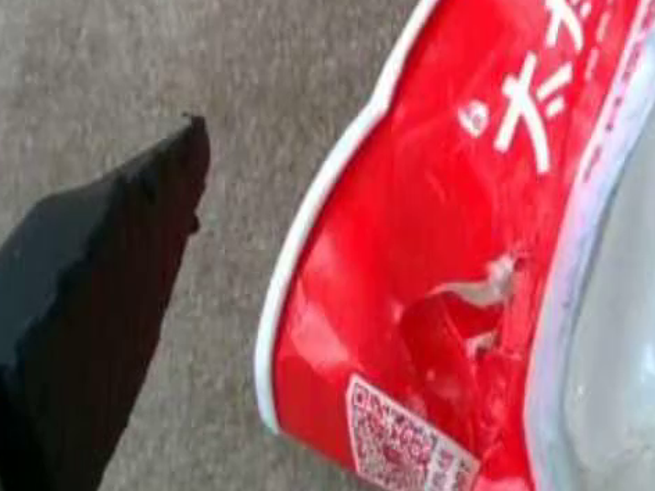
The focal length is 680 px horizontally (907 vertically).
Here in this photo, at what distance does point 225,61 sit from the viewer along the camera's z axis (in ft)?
0.75

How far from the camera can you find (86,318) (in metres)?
0.09

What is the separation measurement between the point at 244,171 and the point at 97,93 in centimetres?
6.6

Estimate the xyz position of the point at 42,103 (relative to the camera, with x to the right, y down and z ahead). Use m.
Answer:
(-0.102, -0.040, 0.259)

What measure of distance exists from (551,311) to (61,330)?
89 millimetres

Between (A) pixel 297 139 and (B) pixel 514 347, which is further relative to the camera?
(A) pixel 297 139

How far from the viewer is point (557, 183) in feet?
0.46

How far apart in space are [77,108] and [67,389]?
0.18 m

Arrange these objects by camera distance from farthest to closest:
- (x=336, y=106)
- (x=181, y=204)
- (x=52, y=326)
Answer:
(x=336, y=106)
(x=181, y=204)
(x=52, y=326)

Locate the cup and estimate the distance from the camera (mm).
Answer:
[453,233], 155 mm

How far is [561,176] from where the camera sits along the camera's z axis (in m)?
0.14

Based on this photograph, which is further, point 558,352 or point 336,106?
point 336,106

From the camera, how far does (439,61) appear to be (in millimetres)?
166

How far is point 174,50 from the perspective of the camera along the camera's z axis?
0.785 ft

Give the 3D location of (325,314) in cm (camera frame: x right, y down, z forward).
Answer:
(0.0, 1.2, 16.4)

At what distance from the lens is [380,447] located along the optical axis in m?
0.16

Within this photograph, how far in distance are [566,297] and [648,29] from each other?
45mm

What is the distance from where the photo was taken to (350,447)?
16.5 cm
